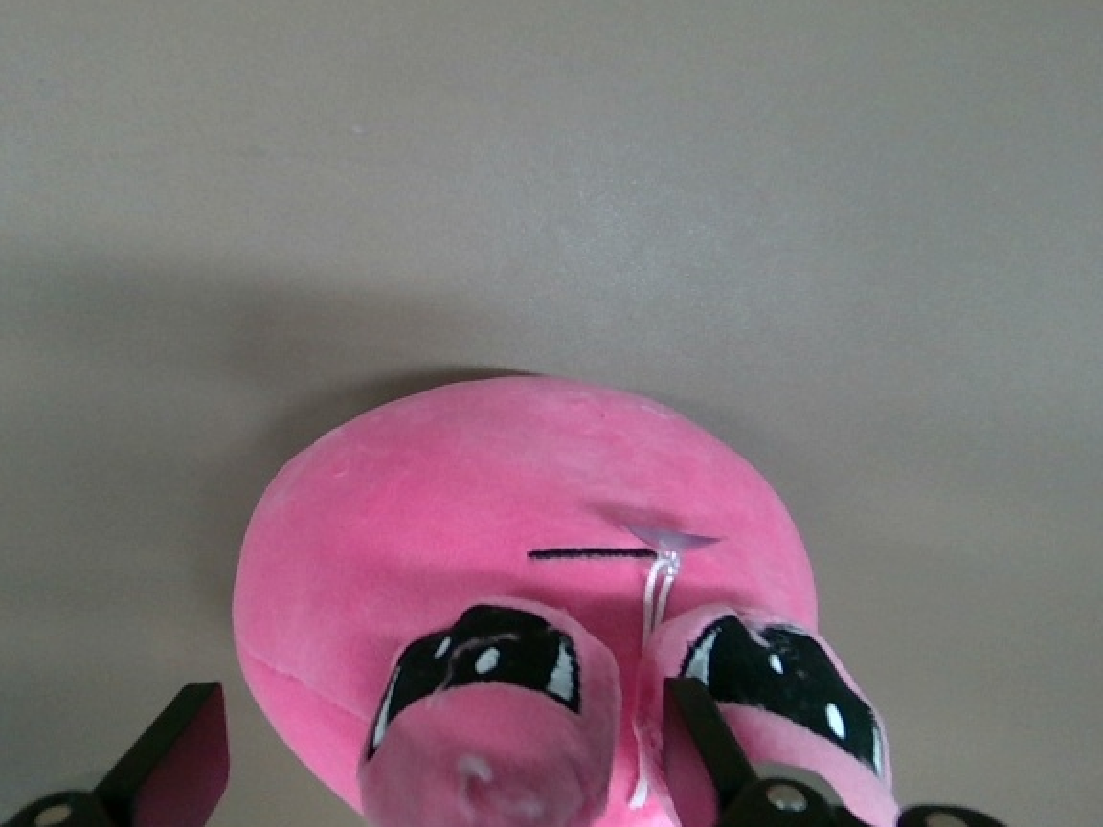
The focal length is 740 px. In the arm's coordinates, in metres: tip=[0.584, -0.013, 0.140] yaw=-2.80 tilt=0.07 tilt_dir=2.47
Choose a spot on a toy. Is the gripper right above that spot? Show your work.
Toy: at (483, 569)
Where the gripper would land: (445, 693)
Offset right in the picture ≈ 0.010 m
Offset up in the picture ≈ 0.021 m
Picture right, in the arm's axes = (cos(yaw), sin(yaw)) = (cos(-2.80), sin(-2.80)) = (-0.942, -0.335)
Picture up, in the arm's axes = (-sin(yaw), cos(yaw)) = (0.335, -0.942)
Move = offset right · picture right + offset up · picture up = 0.010 · (-0.942, -0.335) + 0.021 · (0.335, -0.942) = (-0.002, -0.023) m
Goal = tip + move = (0.584, -0.013) + (-0.002, -0.023) = (0.582, -0.036) m
Length of the move = √((-0.002)² + (-0.023)²) = 0.023 m
Lined up (within 0.02 m)? 0.023 ≥ 0.02, so no
